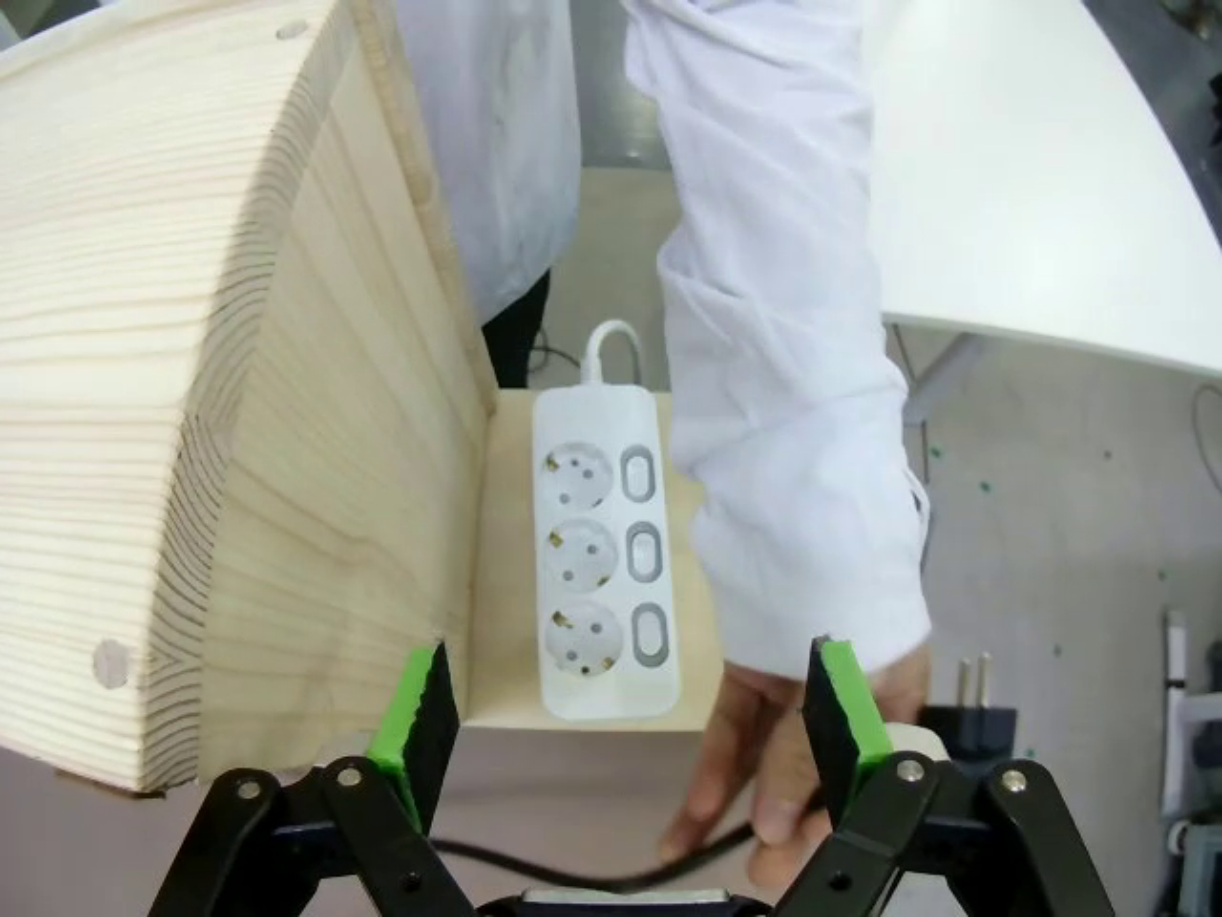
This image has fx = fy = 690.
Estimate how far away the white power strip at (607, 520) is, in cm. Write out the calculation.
Real size ≈ 6.9 cm
Edges: (534, 525), (667, 517)
Size in the image = √((667 − 534)² + (525 − 517)²) = 133 px
Distance from the camera = focal length × real size ÷ size in the image = 690 × 6.9 ÷ 133 = 35.8 cm
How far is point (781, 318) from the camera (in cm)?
25.0
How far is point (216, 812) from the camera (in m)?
0.081
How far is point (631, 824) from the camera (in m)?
0.385
